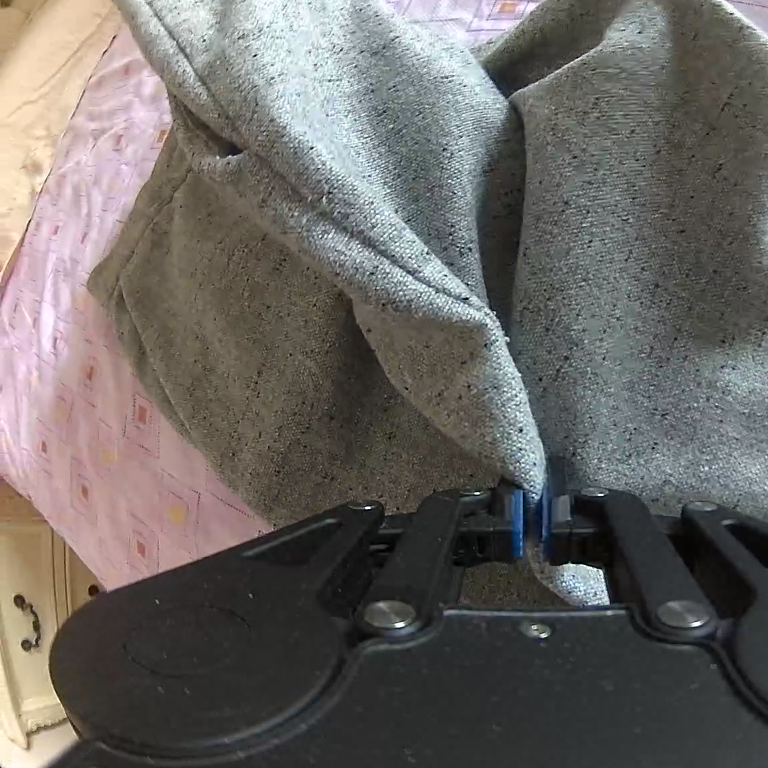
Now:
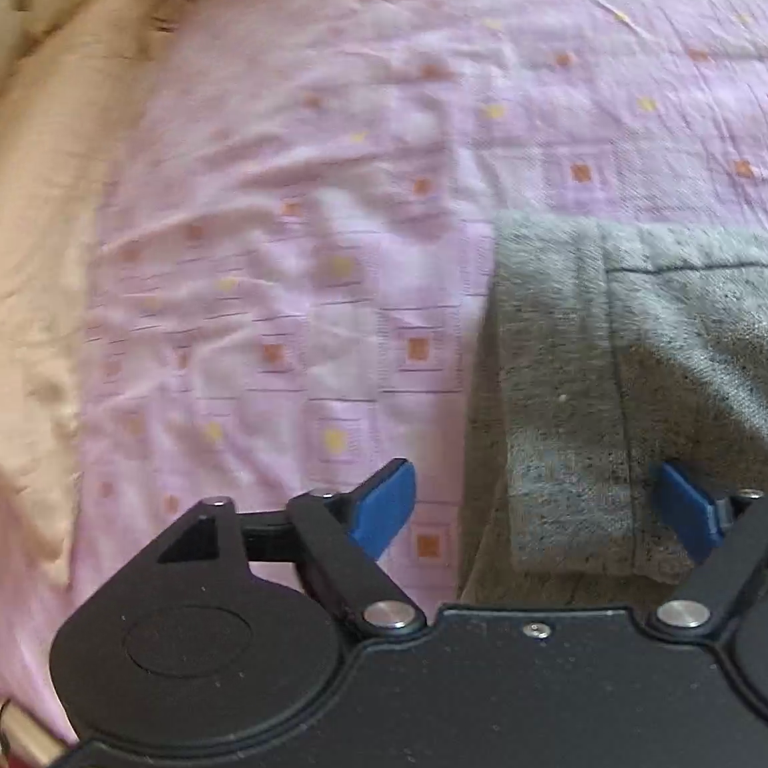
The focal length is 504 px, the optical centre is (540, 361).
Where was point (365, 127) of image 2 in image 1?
hidden
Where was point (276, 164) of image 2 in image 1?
hidden
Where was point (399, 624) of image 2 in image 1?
on the gripper
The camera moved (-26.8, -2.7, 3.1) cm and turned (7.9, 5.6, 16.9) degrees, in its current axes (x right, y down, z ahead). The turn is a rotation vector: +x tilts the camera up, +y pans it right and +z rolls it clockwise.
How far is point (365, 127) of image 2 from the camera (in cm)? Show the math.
Match in image 1: hidden, so can't triangulate
Estimated depth ≈ 23.3 cm
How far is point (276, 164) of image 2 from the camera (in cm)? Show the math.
Match in image 1: hidden, so can't triangulate
Estimated depth ≈ 23.7 cm
